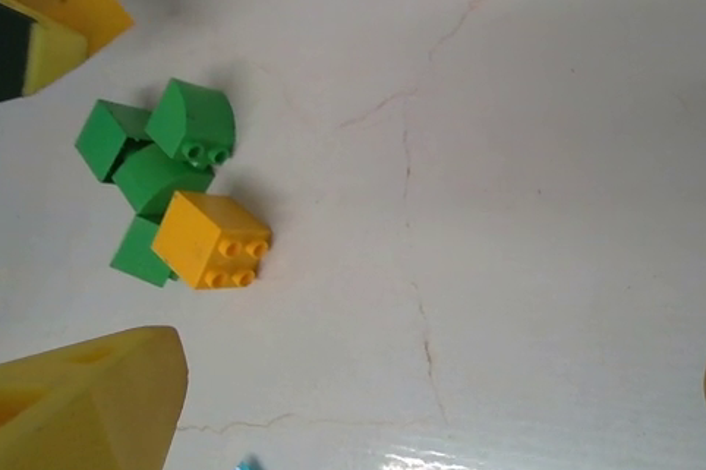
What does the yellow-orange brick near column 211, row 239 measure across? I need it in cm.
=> Close to 5cm.
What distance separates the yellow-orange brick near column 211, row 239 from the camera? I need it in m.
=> Close to 0.26m.
